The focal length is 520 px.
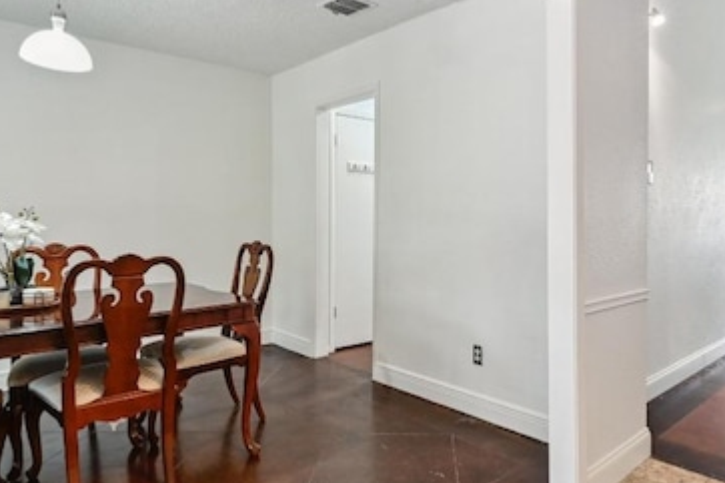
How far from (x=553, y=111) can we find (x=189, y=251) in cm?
342

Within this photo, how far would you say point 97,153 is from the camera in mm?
4195

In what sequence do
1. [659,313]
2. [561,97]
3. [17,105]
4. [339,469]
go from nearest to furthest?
[561,97], [339,469], [659,313], [17,105]

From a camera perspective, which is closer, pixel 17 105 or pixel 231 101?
pixel 17 105

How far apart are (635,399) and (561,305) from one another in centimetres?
79

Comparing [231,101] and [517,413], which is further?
[231,101]

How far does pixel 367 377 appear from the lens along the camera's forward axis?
3.94m

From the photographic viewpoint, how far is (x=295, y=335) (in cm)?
477

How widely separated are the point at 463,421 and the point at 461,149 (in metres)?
1.63

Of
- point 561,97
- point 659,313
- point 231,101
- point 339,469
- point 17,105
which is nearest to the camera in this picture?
point 561,97

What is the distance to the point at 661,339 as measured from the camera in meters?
3.28

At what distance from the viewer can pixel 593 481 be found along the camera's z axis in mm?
2152

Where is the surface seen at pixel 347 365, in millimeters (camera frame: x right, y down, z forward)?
(-86, 980, 4279)

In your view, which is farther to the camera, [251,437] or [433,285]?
[433,285]

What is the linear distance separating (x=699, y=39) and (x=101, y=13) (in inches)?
166

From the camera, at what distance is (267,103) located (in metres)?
4.99

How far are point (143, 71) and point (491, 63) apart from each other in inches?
111

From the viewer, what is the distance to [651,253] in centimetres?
312

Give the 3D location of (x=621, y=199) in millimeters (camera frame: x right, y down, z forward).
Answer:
(1201, -195, 2274)

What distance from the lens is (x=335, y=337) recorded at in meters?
4.68

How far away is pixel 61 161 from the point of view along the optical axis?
4.06 meters

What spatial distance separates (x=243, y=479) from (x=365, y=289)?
2488 mm

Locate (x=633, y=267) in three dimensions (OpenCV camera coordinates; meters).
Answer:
(1.31, 0.12, 2.37)
